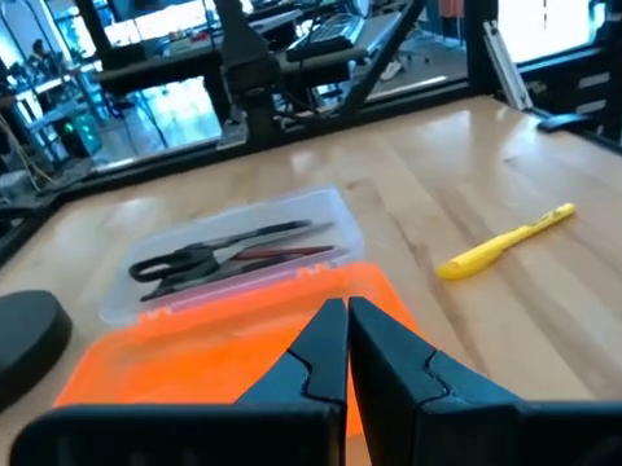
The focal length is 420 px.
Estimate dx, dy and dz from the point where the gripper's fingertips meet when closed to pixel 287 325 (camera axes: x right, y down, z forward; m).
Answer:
(-0.026, 0.048, 0.202)

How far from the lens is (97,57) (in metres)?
1.153

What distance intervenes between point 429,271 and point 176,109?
4197mm

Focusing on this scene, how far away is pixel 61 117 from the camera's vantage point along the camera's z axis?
4021mm

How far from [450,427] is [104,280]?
473mm

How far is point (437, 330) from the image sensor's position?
0.287 m

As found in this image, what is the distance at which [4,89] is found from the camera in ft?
11.615

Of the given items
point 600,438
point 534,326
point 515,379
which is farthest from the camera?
point 534,326

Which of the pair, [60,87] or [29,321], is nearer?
[29,321]

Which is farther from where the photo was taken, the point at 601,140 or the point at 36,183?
the point at 36,183

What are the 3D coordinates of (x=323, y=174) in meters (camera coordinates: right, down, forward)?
(0.016, -0.079, 0.565)

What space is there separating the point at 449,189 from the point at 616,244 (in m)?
0.164

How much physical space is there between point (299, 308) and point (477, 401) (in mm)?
260

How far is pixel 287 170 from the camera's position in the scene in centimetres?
60.6

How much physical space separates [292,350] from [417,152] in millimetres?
516

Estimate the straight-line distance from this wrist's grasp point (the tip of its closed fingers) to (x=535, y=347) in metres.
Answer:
0.203

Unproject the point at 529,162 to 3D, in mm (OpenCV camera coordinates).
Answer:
(235, -76, 455)

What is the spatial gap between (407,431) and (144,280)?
1.186 ft

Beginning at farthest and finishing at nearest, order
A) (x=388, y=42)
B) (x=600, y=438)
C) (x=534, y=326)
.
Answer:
(x=388, y=42) → (x=534, y=326) → (x=600, y=438)

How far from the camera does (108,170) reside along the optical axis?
77.9cm

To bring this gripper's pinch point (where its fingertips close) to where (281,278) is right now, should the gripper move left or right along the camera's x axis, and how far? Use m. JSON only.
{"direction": "left", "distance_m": 0.030}

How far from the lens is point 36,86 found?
3.830 m

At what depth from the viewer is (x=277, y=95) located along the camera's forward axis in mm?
693

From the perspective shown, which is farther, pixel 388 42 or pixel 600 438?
pixel 388 42

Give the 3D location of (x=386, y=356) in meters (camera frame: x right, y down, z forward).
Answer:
(0.013, 0.022, 0.073)

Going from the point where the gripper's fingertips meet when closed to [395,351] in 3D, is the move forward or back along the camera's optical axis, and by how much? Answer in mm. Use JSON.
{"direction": "back", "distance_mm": 35}

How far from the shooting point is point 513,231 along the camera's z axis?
34.5 centimetres
